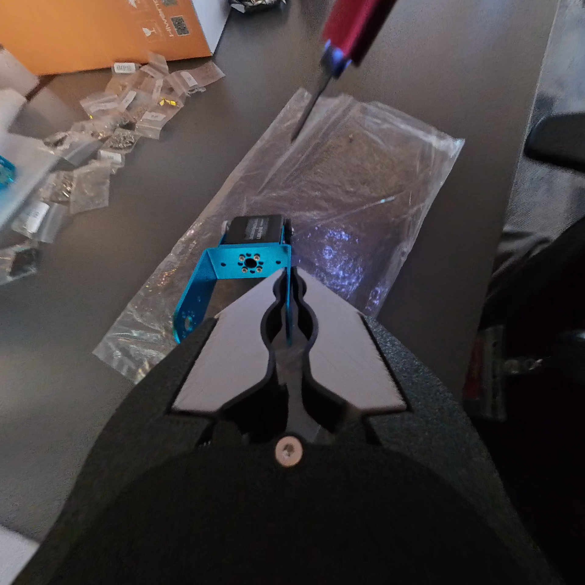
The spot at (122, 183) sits 25.3 centimeters from the camera.
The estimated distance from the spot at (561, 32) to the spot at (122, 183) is 223.4 centimeters.
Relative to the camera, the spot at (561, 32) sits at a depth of 126.7 centimeters.
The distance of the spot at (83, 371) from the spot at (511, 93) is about 42.9 centimeters.
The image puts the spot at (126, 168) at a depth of 26.0 centimeters.
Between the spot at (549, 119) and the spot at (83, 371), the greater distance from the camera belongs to the spot at (549, 119).
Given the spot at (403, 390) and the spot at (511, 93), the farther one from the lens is the spot at (511, 93).
